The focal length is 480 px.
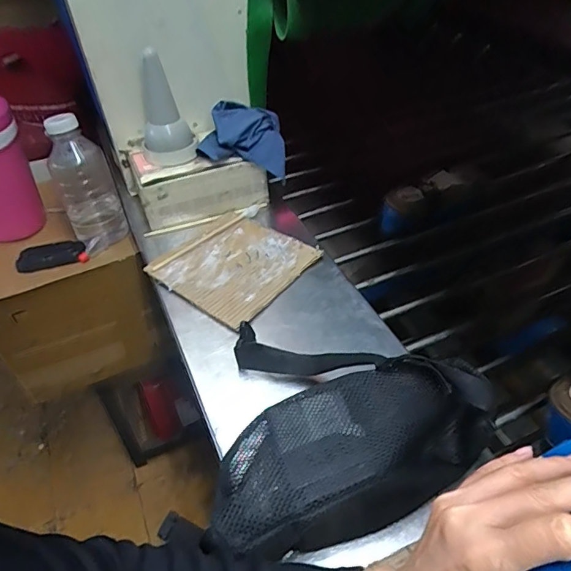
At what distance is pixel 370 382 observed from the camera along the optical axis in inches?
17.16

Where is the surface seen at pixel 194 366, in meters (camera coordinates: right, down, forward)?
(-0.105, 0.093, 0.551)

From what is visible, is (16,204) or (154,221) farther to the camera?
(16,204)

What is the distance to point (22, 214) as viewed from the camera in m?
0.933

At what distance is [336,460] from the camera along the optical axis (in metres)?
0.377

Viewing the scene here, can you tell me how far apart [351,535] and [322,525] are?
0.161 ft

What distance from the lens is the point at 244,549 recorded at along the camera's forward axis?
342mm

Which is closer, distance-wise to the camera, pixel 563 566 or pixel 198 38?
pixel 563 566

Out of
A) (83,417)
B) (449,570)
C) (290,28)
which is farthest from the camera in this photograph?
(83,417)

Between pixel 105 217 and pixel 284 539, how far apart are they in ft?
2.205

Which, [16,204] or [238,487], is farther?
[16,204]

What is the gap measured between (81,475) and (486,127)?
1.316 meters

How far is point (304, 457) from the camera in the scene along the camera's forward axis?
15.04 inches

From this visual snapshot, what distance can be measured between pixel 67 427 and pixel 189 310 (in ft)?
3.359

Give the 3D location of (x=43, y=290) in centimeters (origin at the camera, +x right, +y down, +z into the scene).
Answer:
(-40.6, 0.9, 80.3)

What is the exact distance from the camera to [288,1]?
69.8 cm

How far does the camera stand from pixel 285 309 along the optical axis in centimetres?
60.7

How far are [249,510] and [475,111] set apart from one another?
89.1 cm

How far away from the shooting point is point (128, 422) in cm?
127.5

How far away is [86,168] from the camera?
0.798m

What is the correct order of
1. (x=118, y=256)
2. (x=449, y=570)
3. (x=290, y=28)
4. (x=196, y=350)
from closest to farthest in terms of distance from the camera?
(x=449, y=570) → (x=196, y=350) → (x=290, y=28) → (x=118, y=256)

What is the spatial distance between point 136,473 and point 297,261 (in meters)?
0.939

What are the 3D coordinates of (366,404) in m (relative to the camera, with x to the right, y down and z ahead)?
(0.071, 0.104, 0.419)
